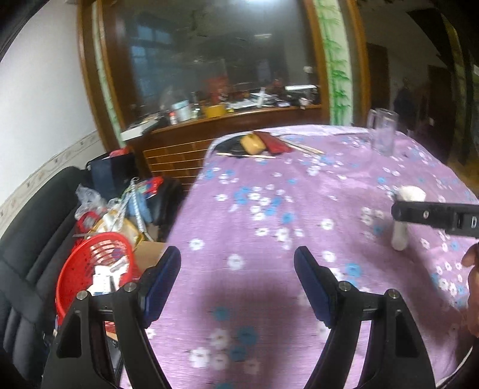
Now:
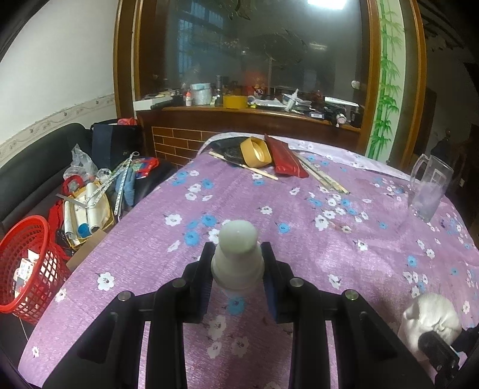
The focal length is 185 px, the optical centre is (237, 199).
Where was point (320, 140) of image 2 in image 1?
[292, 123]
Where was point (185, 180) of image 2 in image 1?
[214, 174]
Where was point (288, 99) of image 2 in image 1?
[257, 97]
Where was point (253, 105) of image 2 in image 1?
[231, 110]
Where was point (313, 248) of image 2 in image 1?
[313, 185]
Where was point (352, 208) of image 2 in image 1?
[329, 160]
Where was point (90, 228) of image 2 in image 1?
hidden
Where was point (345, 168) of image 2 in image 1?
[317, 138]
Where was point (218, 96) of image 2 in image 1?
[197, 109]
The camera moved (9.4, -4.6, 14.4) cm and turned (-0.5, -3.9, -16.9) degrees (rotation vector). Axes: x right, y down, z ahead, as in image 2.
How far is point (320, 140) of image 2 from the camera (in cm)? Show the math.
Same point in image 1: (292, 123)
Lens distortion: too large to triangulate
Depth by eye ≈ 66.3 cm
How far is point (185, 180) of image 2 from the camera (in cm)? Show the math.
Same point in image 1: (214, 174)
Lens distortion: small
Corrected for the turn = (214, 174) rotated by (0.5, 3.9, 16.9) degrees = (235, 169)
Parallax in x = 235 - 185 = 50 px
Pixels from centre = 235 - 237 = -2 px
Depth = (focal length · move right - pixels from centre · move ahead) / parallax = (185 · 9.4 - (-2) · 14.4) / 50 = (1739 - (-28.8)) / 50 = 1767.8 / 50 = 35.4 cm
